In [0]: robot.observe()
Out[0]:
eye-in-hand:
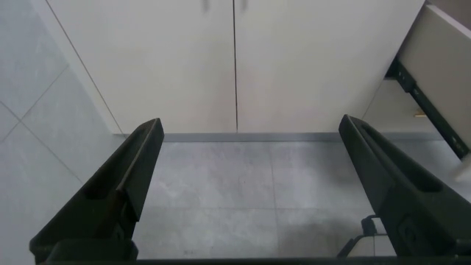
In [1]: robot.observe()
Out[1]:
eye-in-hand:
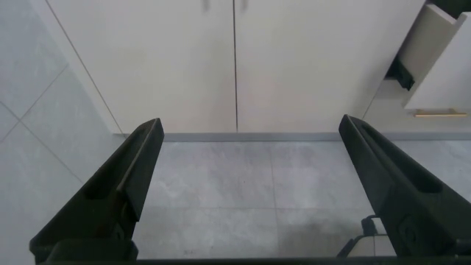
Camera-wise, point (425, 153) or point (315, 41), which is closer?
point (315, 41)
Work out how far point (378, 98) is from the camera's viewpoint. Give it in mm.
740 millimeters
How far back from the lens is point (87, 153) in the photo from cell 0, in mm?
729 millimeters
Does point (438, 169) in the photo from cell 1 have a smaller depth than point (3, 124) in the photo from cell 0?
no
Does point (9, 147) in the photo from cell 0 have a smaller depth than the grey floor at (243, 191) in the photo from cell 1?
yes
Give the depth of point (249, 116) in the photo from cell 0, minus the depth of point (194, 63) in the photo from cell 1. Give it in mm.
156 millimeters
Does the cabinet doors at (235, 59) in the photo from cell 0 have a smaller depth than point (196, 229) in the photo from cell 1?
yes
